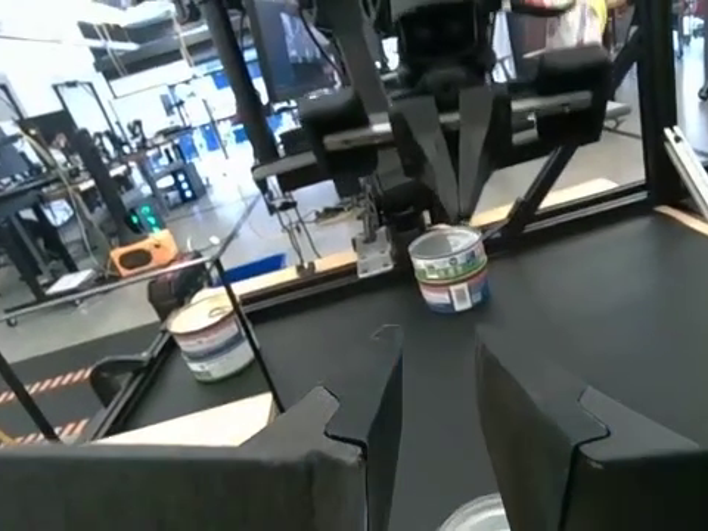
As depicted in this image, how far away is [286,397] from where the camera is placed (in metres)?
0.50

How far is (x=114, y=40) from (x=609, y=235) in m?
5.34

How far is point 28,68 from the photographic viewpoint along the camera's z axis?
4.53m

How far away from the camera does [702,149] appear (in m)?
2.85

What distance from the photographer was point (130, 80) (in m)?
4.78

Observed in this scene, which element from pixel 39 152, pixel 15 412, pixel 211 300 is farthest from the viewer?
pixel 39 152

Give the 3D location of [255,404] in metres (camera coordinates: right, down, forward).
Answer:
(-0.083, 0.120, 0.419)

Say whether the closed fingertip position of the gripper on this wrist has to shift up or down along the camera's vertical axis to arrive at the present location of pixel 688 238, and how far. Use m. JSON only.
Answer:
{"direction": "up", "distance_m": 0.053}

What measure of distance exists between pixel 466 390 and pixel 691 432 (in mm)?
173

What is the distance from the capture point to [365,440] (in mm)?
61

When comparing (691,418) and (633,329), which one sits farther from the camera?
(633,329)

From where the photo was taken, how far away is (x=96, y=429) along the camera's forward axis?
1.691 feet

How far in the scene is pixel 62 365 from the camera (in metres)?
3.02

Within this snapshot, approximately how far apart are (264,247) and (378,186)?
3.08m

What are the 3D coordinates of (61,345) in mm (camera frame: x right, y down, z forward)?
(-1945, 539, 3346)

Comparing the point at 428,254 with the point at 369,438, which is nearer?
the point at 369,438

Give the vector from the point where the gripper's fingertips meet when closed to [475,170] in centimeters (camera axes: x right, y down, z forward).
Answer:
(4.8, -7.3, 15.4)

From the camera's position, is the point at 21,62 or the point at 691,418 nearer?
the point at 691,418

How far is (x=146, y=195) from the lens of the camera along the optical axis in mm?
4727

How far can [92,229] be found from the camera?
4.34 metres

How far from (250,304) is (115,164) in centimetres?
449.2

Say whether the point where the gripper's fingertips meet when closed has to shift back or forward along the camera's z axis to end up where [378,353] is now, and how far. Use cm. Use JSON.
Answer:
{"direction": "back", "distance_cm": 1.8}

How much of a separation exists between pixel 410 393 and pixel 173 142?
503.6cm

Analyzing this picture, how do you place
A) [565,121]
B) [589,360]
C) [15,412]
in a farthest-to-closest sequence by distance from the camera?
[15,412]
[589,360]
[565,121]

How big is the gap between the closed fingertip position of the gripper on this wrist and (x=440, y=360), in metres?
0.38

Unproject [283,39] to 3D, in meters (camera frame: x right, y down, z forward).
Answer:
(-0.133, -0.437, 0.938)

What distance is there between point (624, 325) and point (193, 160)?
507.7 centimetres
